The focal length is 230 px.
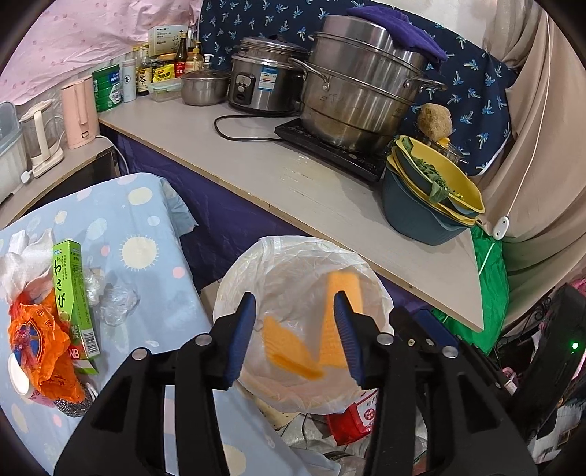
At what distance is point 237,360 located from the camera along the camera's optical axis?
0.08m

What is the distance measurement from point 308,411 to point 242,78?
0.78 meters

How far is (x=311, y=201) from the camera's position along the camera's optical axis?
411 mm

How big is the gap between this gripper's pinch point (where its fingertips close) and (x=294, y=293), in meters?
0.31

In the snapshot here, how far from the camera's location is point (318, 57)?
1.226 ft

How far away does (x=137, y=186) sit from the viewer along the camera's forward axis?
0.37 meters

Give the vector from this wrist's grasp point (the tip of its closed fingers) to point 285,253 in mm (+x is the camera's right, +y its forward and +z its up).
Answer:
(-12, 214, 10)

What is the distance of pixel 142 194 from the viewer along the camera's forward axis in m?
0.36

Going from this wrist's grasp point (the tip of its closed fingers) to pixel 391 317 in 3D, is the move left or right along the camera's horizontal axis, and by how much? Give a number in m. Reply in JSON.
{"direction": "right", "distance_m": 0.079}

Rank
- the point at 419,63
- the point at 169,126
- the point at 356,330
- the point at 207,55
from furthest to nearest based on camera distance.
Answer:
the point at 207,55, the point at 169,126, the point at 419,63, the point at 356,330

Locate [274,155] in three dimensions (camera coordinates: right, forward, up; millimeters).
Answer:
(-45, 493, 190)

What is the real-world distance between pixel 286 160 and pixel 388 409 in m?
0.50

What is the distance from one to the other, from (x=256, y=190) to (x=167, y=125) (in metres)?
0.39

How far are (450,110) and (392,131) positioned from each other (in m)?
0.33

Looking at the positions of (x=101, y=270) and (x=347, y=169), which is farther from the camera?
(x=347, y=169)

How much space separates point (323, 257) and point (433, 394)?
306 mm

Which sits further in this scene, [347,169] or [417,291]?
[347,169]

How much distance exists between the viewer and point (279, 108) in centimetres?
64.4

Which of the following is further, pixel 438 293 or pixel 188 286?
pixel 438 293

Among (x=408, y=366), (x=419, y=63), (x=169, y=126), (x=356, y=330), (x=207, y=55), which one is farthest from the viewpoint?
(x=207, y=55)

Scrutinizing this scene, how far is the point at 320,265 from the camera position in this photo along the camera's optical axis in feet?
1.22

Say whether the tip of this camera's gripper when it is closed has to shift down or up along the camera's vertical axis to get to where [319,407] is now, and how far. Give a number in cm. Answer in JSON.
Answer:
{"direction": "down", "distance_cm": 15.3}

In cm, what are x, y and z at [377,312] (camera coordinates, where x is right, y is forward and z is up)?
(12.8, 31.8, -11.5)

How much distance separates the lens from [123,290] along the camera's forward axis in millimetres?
244

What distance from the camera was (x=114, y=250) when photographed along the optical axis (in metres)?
0.27

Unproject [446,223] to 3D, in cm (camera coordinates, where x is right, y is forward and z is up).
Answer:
(27.3, 33.6, 2.6)

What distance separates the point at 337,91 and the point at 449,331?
455mm
